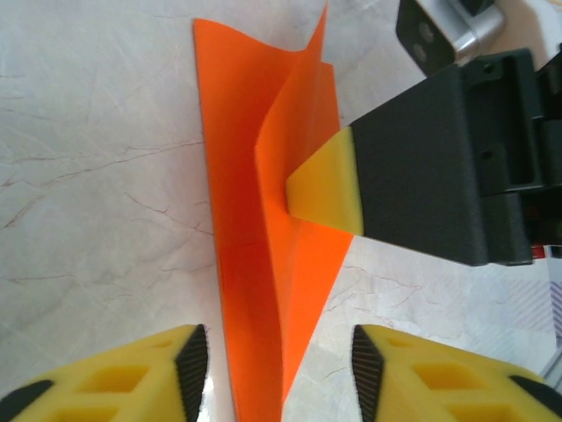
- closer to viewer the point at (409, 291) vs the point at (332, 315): point at (332, 315)
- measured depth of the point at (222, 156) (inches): 6.1
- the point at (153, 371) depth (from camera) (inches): 2.6
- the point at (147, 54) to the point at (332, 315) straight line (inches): 6.2
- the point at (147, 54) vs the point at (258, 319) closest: point at (147, 54)
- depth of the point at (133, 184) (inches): 5.0
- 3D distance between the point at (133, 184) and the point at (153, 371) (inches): 3.1
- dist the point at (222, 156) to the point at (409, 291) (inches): 6.9
